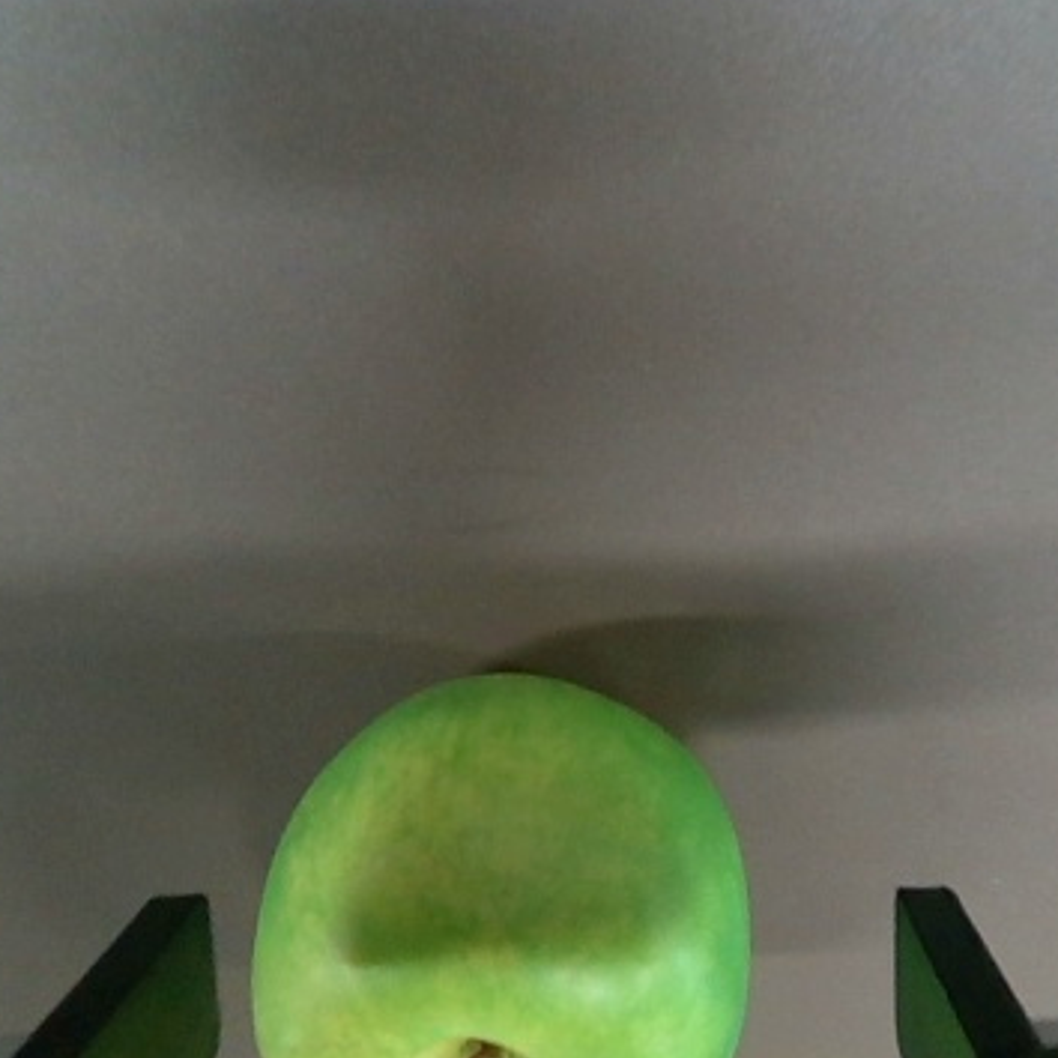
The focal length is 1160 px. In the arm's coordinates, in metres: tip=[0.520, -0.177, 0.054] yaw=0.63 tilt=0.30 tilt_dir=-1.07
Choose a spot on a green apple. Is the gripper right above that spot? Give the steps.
Green apple: at (515, 930)
Where the gripper would land: (558, 889)
Offset right in the picture ≈ -0.006 m
Offset up in the picture ≈ -0.003 m
Picture right, in the arm's axes = (cos(yaw), sin(yaw)) = (cos(0.63), sin(0.63)) = (0.808, 0.589)
Picture up, in the arm's axes = (-sin(yaw), cos(yaw)) = (-0.589, 0.808)
Move = offset right × picture right + offset up × picture up = -0.006 × (0.808, 0.589) + (-0.003) × (-0.589, 0.808) = (-0.003, -0.006) m
Goal = tip + move = (0.520, -0.177) + (-0.003, -0.006) = (0.517, -0.183) m
Distance to move = √((-0.003)² + (-0.006)²) = 0.007 m
Lined up (within 0.02 m)? 0.007 < 0.02, so yes
